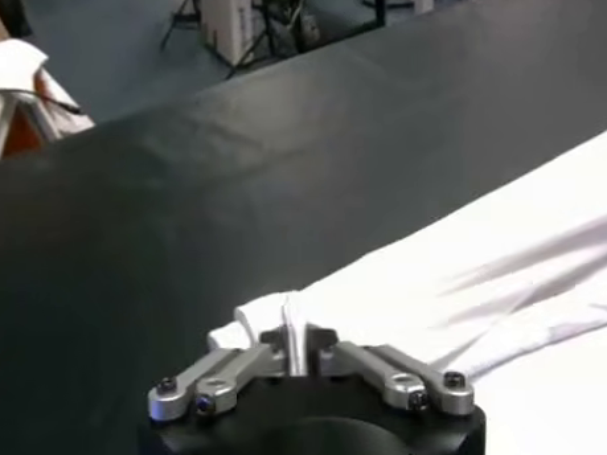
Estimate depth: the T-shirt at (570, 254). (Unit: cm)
Its depth is about 27.5 cm.

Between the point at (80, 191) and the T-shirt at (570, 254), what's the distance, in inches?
I'd say 16.5 in.

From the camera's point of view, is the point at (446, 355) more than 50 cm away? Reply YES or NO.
NO.

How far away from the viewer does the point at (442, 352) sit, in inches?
Its depth is about 9.8 in.

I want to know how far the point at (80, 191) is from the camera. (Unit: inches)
Around 16.7 in.

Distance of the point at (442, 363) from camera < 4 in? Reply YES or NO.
NO.

